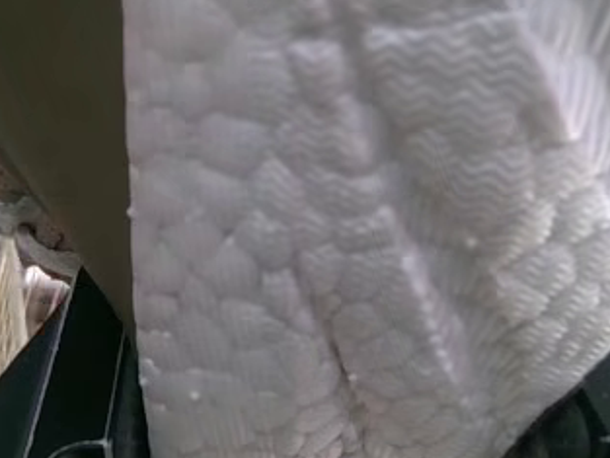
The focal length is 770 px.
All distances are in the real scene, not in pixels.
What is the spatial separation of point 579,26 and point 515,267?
0.067ft

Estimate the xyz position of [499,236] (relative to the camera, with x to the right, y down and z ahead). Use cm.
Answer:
(1.6, 0.1, 6.5)

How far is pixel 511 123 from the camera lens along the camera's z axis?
0.216 ft

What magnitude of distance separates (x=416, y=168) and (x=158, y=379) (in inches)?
1.10

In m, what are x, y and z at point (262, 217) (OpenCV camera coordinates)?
(-0.004, -0.001, 0.063)

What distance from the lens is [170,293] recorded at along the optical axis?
2.38 inches

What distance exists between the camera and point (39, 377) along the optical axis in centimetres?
6.6

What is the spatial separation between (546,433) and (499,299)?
1.6 cm

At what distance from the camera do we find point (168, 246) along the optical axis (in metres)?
0.061

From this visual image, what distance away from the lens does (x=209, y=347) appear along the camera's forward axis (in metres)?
0.061

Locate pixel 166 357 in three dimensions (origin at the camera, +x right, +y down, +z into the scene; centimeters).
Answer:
(-1.1, 1.0, 6.1)

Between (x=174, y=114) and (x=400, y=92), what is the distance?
0.019m

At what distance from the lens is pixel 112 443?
60 millimetres

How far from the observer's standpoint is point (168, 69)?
65mm

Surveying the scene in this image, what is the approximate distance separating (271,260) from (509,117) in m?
0.024

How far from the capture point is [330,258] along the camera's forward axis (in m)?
0.062

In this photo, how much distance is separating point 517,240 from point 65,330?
4.2cm

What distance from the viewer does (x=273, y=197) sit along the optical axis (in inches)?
2.52
